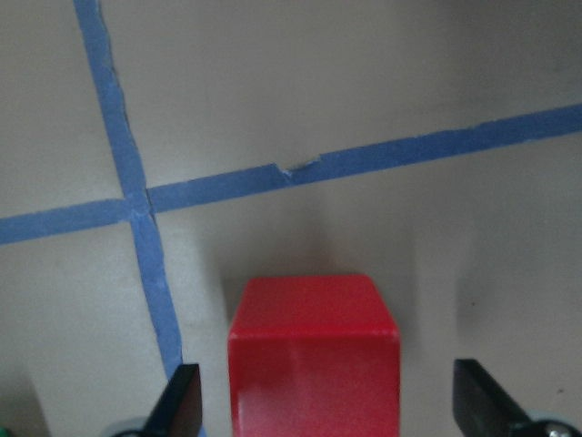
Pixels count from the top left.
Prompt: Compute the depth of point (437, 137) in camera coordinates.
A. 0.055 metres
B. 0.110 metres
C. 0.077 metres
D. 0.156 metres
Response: D.

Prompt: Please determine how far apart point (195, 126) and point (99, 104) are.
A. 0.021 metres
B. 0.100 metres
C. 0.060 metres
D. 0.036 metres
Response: D.

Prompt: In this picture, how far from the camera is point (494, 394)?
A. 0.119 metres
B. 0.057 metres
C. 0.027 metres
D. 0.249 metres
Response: A.

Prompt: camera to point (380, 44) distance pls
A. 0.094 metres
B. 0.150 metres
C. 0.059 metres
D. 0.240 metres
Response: B.

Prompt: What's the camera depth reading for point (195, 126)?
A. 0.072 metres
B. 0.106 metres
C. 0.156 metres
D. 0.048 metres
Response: C.

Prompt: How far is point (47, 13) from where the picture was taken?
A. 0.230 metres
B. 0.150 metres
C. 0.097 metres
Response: B.

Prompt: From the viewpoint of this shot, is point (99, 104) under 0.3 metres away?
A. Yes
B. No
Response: A.

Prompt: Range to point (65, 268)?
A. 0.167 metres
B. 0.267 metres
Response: A.

